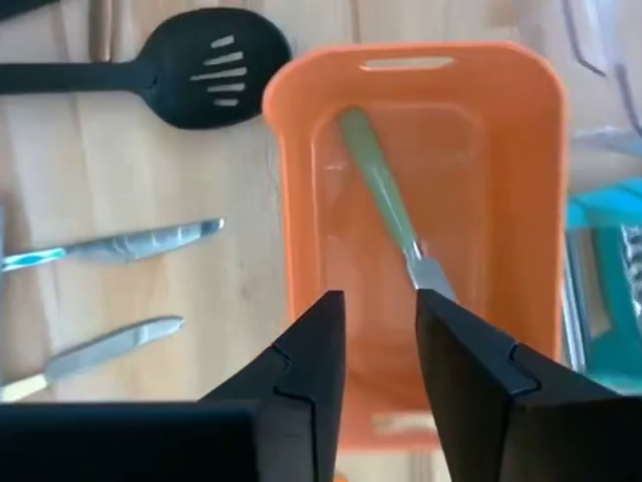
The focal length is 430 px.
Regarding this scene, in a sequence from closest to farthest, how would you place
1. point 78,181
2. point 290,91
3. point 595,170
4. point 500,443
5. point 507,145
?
point 500,443, point 290,91, point 507,145, point 595,170, point 78,181

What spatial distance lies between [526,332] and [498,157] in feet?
0.343

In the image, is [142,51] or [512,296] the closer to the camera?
[512,296]

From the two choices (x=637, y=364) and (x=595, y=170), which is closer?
(x=637, y=364)

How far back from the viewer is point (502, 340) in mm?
75

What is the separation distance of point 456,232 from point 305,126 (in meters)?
0.118

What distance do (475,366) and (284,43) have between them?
243 mm

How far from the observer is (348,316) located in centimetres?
29.5

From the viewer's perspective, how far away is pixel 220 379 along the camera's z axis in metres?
0.314

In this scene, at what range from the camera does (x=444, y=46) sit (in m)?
0.200

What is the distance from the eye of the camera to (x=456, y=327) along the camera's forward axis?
0.081 m

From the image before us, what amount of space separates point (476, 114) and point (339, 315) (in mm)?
215

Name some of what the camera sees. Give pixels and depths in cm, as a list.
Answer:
- tray [289, 159]: 24.1 cm
- green-handled knife [381, 188]: 27.0 cm

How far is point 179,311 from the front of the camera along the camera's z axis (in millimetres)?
309

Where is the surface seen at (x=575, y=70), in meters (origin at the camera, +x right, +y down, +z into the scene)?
(0.163, -0.109, 0.266)

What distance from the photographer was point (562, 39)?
26.4 cm

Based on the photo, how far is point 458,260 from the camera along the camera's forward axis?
0.282 m

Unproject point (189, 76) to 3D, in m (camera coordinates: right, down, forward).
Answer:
(-0.078, -0.098, 0.264)
